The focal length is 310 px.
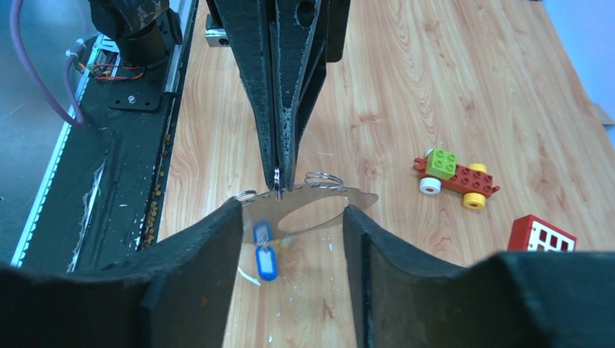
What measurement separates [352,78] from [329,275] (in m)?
0.314

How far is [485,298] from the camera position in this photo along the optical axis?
3.3 cm

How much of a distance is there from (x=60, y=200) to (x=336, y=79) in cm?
41.5

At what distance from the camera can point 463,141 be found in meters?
0.484

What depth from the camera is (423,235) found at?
0.412 metres

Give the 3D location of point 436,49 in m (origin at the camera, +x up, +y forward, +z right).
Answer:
(0.224, 0.564, 0.241)

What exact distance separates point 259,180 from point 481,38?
0.511 meters

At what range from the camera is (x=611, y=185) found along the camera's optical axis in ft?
1.585

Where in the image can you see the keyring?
(326,184)

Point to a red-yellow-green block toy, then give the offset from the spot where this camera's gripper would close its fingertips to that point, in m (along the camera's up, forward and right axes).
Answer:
(457, 177), offset (0.010, 0.268, 0.212)

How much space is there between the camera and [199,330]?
0.263 ft

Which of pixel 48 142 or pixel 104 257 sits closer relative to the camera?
pixel 104 257

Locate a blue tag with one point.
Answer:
[267,262]

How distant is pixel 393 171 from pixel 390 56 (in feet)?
0.733

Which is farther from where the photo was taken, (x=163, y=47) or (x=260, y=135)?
(x=163, y=47)

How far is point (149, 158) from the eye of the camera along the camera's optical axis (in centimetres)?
41.2

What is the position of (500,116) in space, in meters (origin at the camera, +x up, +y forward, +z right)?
(0.093, 0.516, 0.327)

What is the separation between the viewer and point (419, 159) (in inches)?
17.13

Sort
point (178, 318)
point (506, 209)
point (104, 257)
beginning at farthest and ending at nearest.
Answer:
point (506, 209) → point (104, 257) → point (178, 318)

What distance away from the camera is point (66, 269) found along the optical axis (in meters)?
0.342
